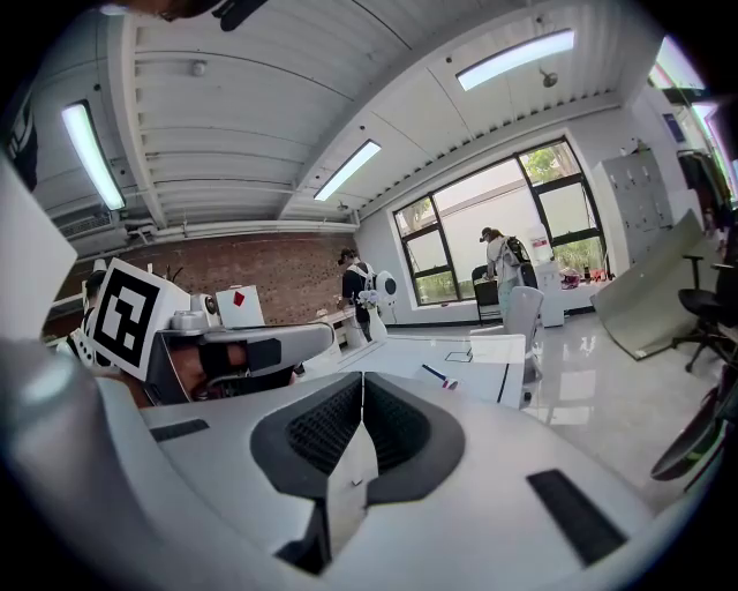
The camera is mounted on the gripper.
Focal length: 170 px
| the table near <461, 353> ↔ the point at <313, 132> distance (feet) | 7.7 |
| the point at <487, 274> camera range (feet) | 7.4 |
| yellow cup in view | 0. |
| Euclidean the point at <291, 179>–the point at <296, 211> (feet) | 3.3 |
